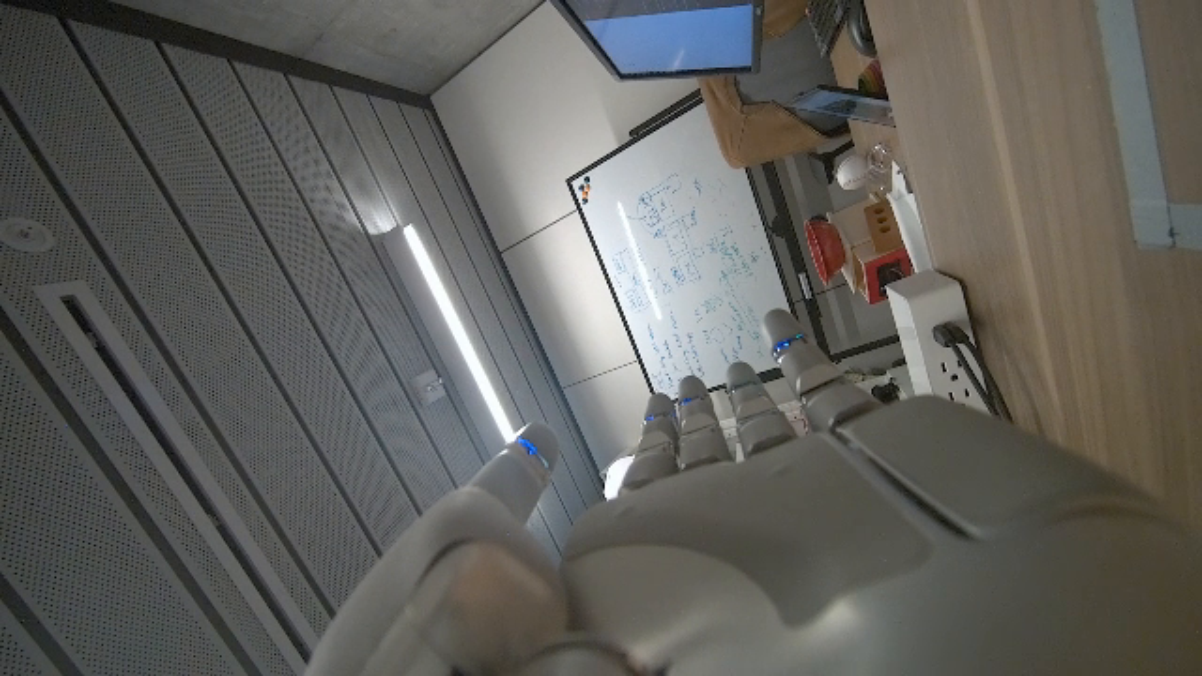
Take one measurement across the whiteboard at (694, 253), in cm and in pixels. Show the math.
Actual span ≈ 75.2 cm
Edge pixels: (611, 287), (763, 226)
Span in the image = √((763 - 611)² + (287 - 226)²) = 164 px
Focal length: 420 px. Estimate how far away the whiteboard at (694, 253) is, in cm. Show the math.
Depth = focal length · actual span / span in the image = 420 · 75.2 / 164 = 192.6 cm
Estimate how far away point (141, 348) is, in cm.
103.8
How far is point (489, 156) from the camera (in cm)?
239.5
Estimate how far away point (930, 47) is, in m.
0.312
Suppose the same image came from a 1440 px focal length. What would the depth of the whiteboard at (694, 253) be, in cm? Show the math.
Depth = focal length · actual span / span in the image = 1440 · 75.2 / 164 = 660.3 cm
